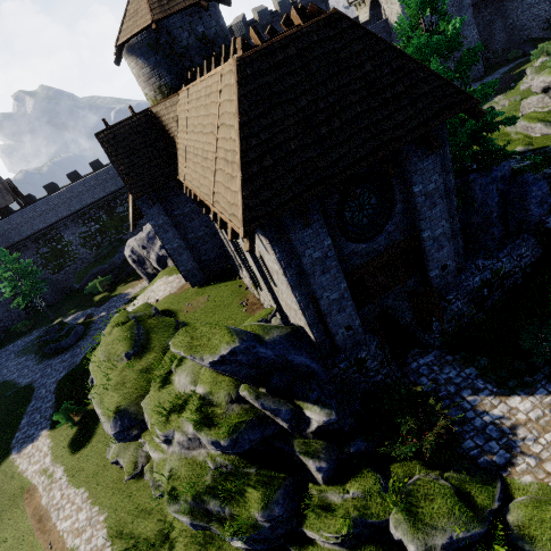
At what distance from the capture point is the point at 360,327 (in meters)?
11.5

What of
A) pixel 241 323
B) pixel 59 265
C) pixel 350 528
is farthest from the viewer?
pixel 59 265

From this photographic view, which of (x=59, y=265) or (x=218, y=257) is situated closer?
(x=218, y=257)

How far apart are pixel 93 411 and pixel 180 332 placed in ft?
50.4

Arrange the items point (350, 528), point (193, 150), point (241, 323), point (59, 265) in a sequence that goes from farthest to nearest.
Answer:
point (59, 265), point (241, 323), point (193, 150), point (350, 528)

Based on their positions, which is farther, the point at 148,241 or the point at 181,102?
the point at 148,241

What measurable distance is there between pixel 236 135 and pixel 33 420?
2575 cm

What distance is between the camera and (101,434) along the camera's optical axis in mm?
20309

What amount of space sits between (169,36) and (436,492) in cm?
2086

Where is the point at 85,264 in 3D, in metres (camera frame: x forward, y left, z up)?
(46.56, 23.70, 1.22)

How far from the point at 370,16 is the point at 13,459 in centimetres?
6250

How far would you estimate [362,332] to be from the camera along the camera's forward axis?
11.6m

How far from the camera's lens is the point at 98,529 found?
1521 centimetres

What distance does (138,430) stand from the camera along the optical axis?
46.4 ft

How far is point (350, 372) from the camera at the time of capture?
37.9ft

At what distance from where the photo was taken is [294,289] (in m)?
10.3

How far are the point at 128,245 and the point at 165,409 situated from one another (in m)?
19.9

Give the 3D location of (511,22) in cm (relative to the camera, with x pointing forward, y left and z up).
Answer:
(5244, -3272, 3467)

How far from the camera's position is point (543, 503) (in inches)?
326

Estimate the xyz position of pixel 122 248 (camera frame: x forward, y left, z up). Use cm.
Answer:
(4328, 1778, 298)

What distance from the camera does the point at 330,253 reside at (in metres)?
10.1

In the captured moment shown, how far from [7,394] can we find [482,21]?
71532 mm

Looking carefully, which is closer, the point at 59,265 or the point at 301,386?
the point at 301,386
